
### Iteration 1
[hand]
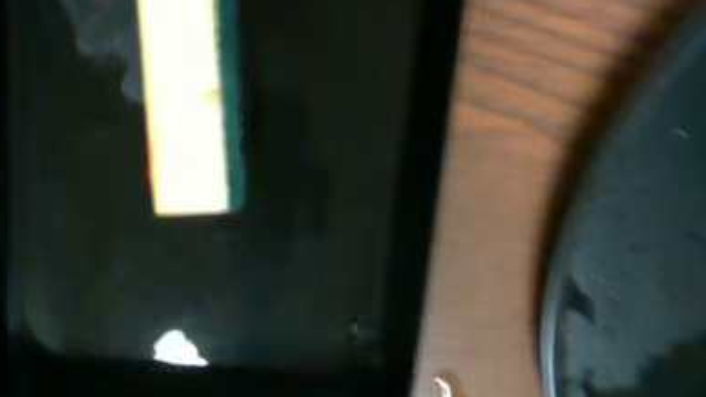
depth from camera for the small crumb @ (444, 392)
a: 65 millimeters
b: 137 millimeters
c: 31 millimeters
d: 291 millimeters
d

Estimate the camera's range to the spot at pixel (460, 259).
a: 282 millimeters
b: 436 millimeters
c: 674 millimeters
a


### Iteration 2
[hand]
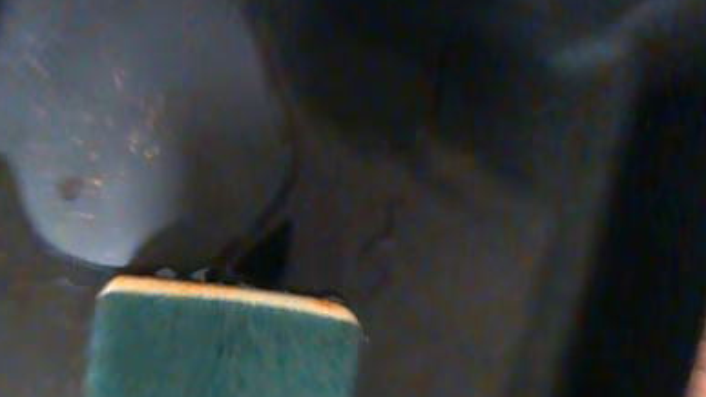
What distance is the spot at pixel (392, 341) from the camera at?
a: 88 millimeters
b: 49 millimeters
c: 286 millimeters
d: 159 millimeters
d

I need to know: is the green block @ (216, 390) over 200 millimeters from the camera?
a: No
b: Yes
a

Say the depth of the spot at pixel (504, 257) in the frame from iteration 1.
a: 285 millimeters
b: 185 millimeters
a


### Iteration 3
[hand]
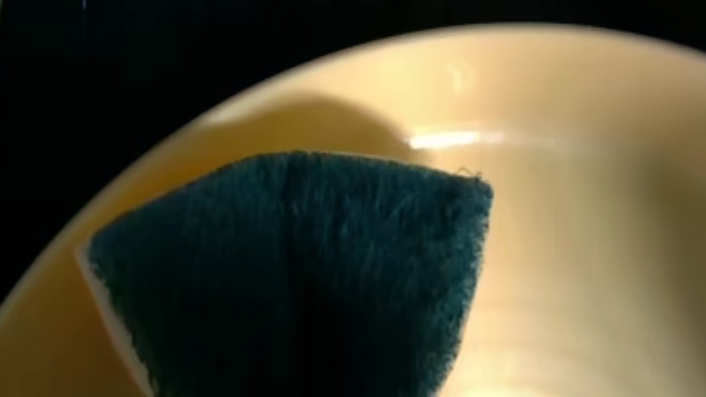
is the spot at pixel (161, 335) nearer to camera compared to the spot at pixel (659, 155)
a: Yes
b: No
a

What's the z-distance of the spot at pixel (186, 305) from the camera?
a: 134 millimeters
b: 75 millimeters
b

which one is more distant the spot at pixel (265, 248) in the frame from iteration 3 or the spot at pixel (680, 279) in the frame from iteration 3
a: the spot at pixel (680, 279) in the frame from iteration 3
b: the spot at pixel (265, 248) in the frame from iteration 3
a


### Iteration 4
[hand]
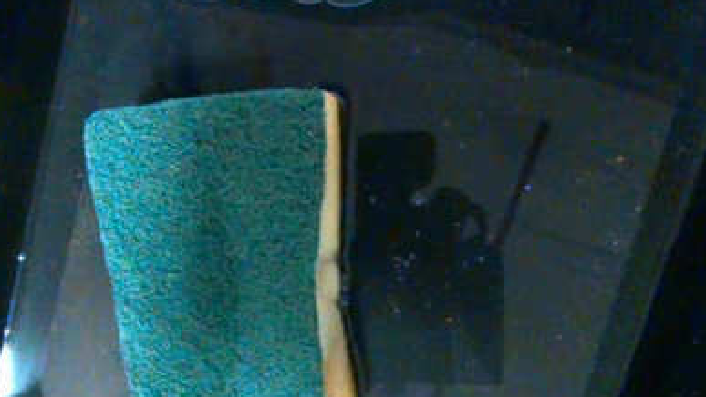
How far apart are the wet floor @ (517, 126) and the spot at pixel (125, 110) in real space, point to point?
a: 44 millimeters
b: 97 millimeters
b

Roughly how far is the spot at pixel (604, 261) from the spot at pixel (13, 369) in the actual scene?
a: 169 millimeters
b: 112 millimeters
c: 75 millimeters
a

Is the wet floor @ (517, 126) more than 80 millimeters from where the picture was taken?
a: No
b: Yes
b

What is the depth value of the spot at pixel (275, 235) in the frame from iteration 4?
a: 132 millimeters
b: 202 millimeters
a

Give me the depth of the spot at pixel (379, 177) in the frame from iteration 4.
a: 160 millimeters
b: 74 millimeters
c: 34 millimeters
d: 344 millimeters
a

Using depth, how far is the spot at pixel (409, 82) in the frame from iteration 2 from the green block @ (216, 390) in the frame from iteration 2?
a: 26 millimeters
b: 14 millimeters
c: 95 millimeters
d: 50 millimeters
c

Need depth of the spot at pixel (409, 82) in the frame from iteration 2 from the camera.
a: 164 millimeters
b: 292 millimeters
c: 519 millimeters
a

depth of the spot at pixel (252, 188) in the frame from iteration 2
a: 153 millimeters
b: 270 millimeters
a

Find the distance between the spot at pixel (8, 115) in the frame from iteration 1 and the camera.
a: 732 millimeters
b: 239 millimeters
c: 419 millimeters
b

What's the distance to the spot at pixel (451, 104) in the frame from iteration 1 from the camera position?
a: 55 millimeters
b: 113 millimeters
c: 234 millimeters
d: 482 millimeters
c

